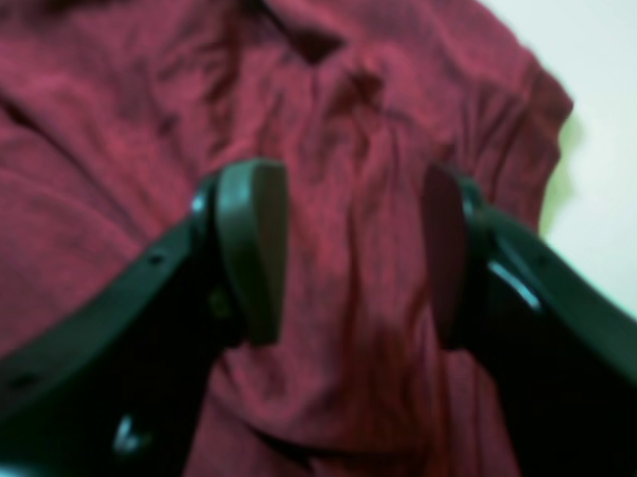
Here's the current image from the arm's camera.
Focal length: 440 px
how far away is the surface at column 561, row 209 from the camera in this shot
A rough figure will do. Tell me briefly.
Roughly 145 millimetres from the viewpoint.
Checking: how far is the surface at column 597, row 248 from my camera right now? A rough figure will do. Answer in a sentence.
Its depth is about 139 millimetres.
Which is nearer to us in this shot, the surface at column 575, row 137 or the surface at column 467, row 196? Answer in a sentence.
The closer one is the surface at column 467, row 196.
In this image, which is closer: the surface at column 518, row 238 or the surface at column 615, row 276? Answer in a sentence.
That's the surface at column 518, row 238.
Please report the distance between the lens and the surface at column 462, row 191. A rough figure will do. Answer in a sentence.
The surface at column 462, row 191 sits about 88 millimetres away.
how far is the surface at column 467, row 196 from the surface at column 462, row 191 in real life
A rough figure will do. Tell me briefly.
Around 2 millimetres, point to point.
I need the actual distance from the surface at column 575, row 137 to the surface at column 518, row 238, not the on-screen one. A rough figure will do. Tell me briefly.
Approximately 100 millimetres.
